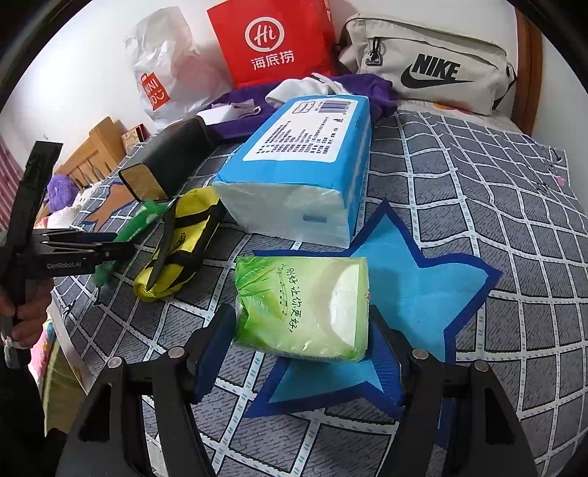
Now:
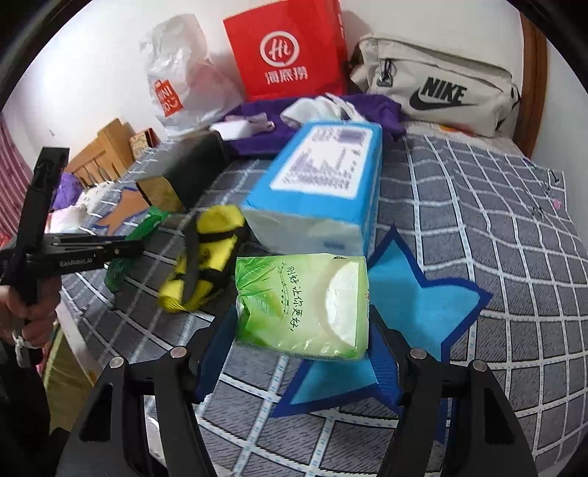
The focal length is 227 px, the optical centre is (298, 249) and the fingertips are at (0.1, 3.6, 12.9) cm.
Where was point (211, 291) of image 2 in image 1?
[181, 275]
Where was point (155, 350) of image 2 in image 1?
[133, 343]
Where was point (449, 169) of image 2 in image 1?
[445, 142]
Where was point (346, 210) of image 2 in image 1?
[325, 175]
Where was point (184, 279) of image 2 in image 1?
[156, 263]
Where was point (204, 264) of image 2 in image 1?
[178, 248]
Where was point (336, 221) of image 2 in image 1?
[313, 187]
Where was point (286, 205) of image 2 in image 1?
[260, 175]
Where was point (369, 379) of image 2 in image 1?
[358, 378]
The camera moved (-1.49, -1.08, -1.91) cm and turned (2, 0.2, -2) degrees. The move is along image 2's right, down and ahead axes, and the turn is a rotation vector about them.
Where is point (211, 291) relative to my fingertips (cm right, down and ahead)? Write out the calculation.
Same point in image 1: (181, 275)
Lens distortion: too large to triangulate
Estimated depth ≈ 15.8 cm
Right of the camera ≈ -6.5 cm
Down from the camera ≈ 3.1 cm
From the fingertips = (right, down, depth) − fingertips = (-6.5, 3.1, 15.8) − (0.1, 3.6, 12.9) = (-6.6, -0.5, 2.9) cm
Is that point where the fingertips would close? no
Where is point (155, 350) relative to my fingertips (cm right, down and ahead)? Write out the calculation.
Same point in image 1: (133, 343)
Lens distortion: too large to triangulate
Estimated depth ≈ 15.4 cm
Right of the camera ≈ -12.4 cm
Down from the camera ≈ 8.7 cm
From the fingertips = (right, down, depth) − fingertips = (-12.4, 8.7, 15.4) − (0.1, 3.6, 12.9) = (-12.5, 5.1, 2.5) cm
Is that point where the fingertips would close? no
